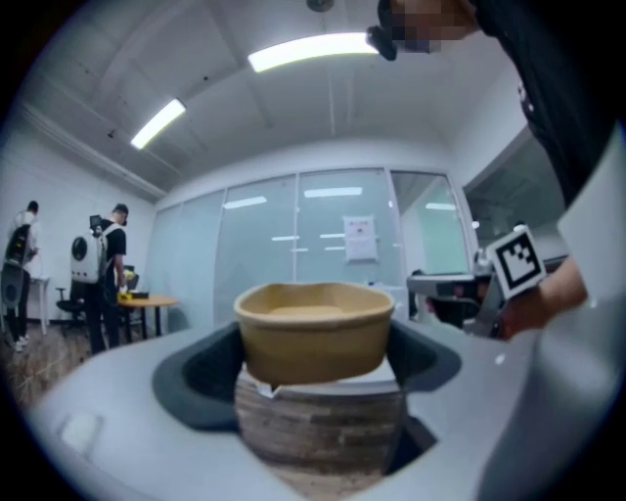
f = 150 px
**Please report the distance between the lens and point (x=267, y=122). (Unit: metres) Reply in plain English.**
Relative to the camera, point (x=267, y=122) sits at a depth of 1.90 m.

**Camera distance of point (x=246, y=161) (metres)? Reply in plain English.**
From the viewpoint of this photo, point (x=246, y=161) is 1.87 m away.

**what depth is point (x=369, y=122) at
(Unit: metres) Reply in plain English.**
The estimated depth of point (x=369, y=122) from the camera is 1.74 m.

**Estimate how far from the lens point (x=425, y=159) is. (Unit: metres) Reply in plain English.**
Relative to the camera, point (x=425, y=159) sits at a depth of 1.51 m.

